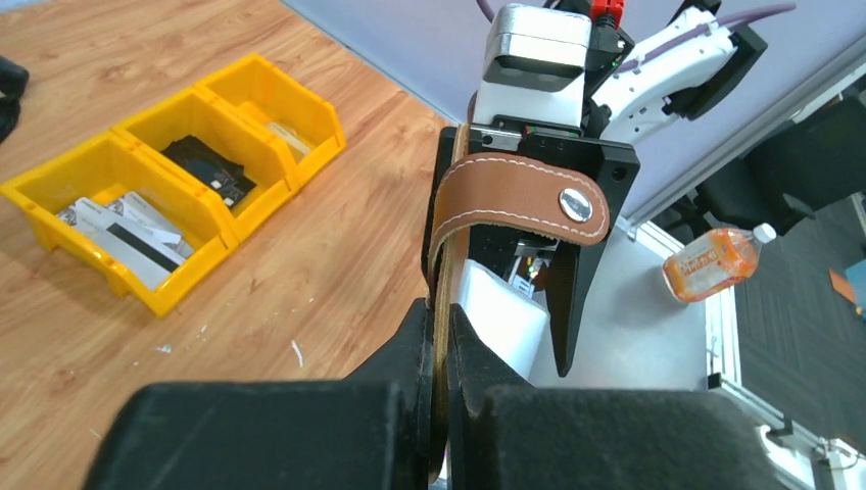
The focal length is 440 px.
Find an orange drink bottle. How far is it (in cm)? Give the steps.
Position in the image: (717, 262)
Opposite edges: (708, 232), (734, 284)
Apparent span = √((734 - 708)² + (284 - 232)²) = 58 px
Real span ≈ 10.4 cm
Distance = focal length · real span / apparent span = 440 · 10.4 / 58 = 78.9 cm
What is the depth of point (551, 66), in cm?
19.1
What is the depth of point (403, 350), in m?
0.093
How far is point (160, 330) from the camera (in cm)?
47.1
